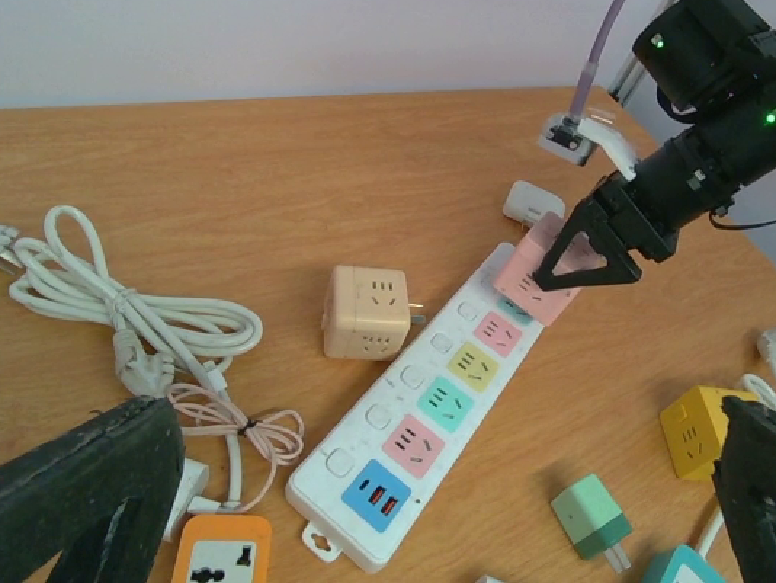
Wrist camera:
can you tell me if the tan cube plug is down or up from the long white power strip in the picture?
Up
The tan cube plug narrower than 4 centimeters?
No
